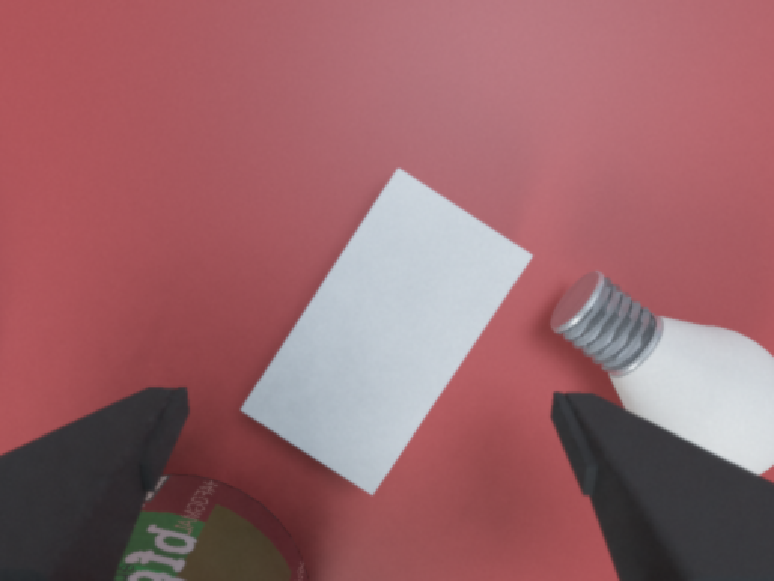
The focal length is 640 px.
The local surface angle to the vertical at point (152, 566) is 0°.
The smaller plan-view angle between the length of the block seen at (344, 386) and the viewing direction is 34°.
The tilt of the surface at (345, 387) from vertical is 90°.
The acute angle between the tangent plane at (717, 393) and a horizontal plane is 29°.
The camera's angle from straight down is 8°.
